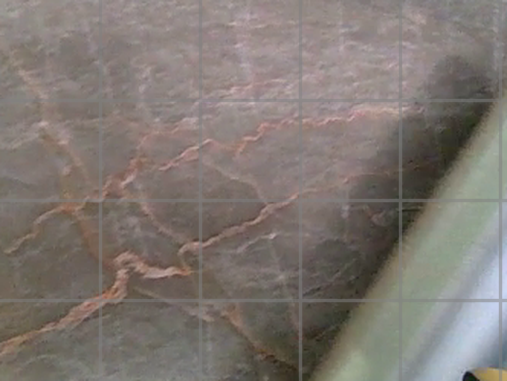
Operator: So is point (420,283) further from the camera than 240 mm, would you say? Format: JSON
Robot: {"answer": false}
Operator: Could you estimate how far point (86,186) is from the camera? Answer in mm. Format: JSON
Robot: {"answer_mm": 108}
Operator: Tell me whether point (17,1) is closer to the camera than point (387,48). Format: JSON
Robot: {"answer": true}
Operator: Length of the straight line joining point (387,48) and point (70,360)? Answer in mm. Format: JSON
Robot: {"answer_mm": 87}
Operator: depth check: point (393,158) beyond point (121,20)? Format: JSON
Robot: {"answer": true}
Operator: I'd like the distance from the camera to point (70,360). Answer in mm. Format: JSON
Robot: {"answer_mm": 112}
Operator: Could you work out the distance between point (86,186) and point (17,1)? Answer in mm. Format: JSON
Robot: {"answer_mm": 34}
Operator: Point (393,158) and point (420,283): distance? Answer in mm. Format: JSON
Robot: {"answer_mm": 26}
